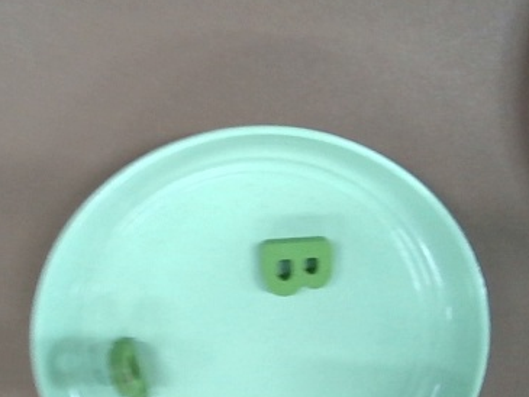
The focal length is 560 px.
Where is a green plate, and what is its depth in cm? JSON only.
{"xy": [352, 362], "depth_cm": 27.0}
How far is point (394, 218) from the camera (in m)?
0.245
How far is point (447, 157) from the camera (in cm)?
24.6
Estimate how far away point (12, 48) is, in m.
0.237
